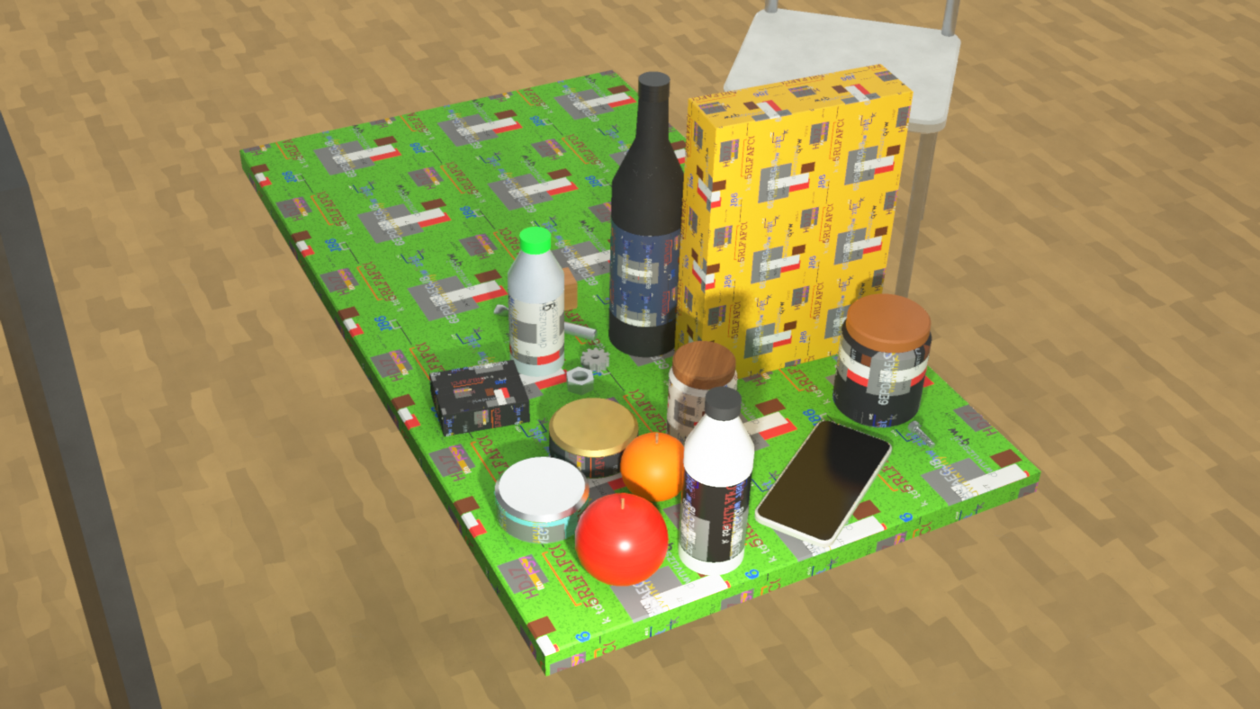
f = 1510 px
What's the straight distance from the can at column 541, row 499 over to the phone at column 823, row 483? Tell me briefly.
About 0.27 m apart.
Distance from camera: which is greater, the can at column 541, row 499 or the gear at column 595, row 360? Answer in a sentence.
The farther one is the gear.
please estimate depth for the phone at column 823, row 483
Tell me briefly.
About 1.41 m from the camera.
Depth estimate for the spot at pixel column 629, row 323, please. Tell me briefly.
Looks like 1.55 m.
